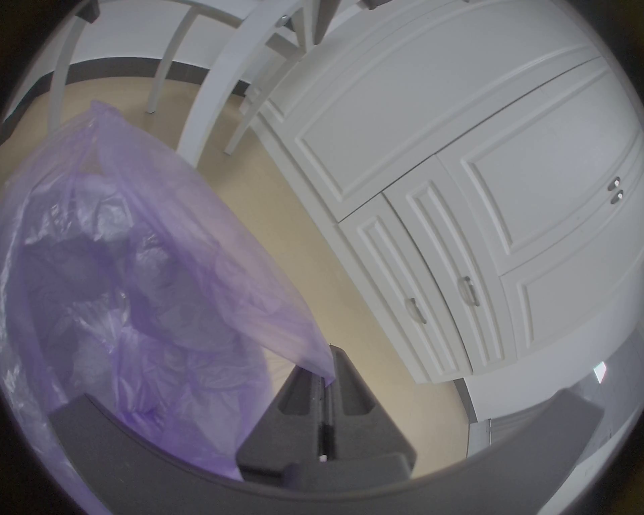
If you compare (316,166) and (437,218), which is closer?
(437,218)

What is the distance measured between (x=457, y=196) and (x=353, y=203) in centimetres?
30.6

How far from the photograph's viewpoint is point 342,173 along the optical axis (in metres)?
0.523

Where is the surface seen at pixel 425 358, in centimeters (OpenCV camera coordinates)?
(40.7, 39.1, 56.2)

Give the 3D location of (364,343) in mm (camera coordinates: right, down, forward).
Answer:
(138, 277, 523)

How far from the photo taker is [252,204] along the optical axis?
0.466 metres

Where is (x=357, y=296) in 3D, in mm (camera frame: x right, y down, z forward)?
(131, 139, 621)

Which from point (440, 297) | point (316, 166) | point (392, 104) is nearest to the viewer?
point (392, 104)

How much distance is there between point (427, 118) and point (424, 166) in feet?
0.459

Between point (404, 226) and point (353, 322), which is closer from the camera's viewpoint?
point (404, 226)

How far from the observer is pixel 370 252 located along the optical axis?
0.561 m

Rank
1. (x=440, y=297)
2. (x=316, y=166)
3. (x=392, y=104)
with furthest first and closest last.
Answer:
(x=316, y=166) → (x=440, y=297) → (x=392, y=104)

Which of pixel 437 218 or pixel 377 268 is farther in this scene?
pixel 377 268

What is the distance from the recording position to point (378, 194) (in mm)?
492

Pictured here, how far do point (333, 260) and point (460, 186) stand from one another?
457 millimetres

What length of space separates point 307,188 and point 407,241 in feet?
1.293

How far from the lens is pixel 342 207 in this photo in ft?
1.838

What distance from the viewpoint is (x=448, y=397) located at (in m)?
0.859

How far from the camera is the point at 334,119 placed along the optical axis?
468 mm

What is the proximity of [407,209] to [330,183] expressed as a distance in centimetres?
26.2

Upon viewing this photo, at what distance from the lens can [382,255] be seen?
0.548 metres

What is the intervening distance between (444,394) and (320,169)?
4.952ft

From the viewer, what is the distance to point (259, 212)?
18.60 inches
